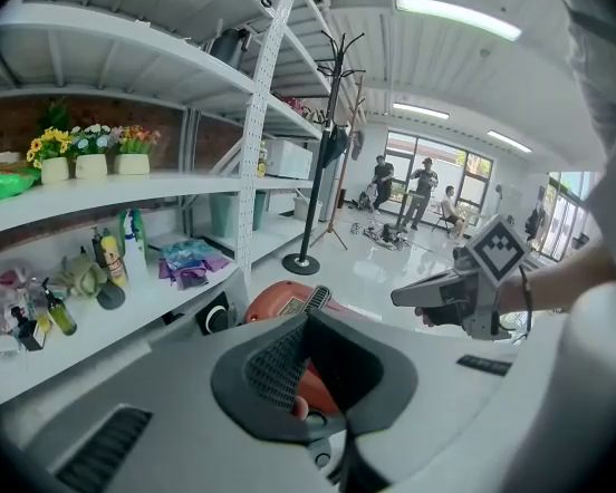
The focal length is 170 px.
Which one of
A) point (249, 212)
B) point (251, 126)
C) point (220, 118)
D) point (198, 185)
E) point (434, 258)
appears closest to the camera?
point (198, 185)

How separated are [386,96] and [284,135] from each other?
338.3 centimetres

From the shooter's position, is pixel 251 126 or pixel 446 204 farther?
pixel 446 204

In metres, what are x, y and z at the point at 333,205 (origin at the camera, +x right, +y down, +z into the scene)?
(0.388, -0.624, 2.510)

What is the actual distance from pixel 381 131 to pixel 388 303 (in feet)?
17.012

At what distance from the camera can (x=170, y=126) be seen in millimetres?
713

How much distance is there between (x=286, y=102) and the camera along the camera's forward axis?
0.949 m

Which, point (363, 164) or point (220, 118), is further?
point (363, 164)

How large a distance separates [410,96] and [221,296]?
4.789m

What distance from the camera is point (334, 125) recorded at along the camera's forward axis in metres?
0.941

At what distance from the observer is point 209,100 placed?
0.627 metres

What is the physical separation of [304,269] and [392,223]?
2.945m

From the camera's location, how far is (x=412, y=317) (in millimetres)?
932

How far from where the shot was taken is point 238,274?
415 millimetres

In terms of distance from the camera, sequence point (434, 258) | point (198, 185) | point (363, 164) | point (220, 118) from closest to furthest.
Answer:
point (198, 185)
point (220, 118)
point (434, 258)
point (363, 164)

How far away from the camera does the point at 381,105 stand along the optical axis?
331.2cm

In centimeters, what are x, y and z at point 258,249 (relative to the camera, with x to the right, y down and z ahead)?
(-30.9, 2.0, 102.6)

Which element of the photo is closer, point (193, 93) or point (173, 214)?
point (193, 93)

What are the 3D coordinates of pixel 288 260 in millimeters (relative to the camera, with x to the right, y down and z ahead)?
(-150, 109, 1289)

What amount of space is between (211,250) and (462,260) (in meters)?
0.932

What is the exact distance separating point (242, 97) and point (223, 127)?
0.591 meters

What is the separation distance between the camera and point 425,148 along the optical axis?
13.176 feet

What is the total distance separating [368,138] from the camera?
14.132 ft
